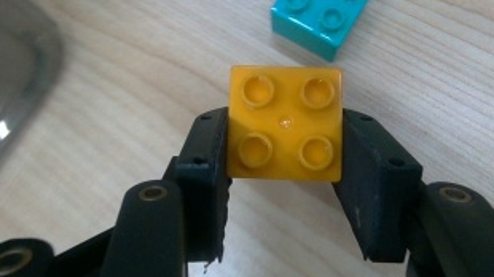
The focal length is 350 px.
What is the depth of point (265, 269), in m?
0.141
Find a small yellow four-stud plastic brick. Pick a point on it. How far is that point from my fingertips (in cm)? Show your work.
Where the fingertips would meet: at (275, 142), depth ≈ 11.2 cm
Small yellow four-stud plastic brick: at (284, 129), depth ≈ 10.0 cm
Ahead = object depth - fingertip depth = 10.0 - 11.2 = -1.2 cm
Right of the fingertips ≈ 0.2 cm
Down from the fingertips ≈ -0.4 cm
Distance = √(ahead² + right² + down²) = √((-1.2)² + 0.2² + (-0.4)²) = 1.3 cm
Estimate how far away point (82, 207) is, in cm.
15.3
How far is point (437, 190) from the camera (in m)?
0.071
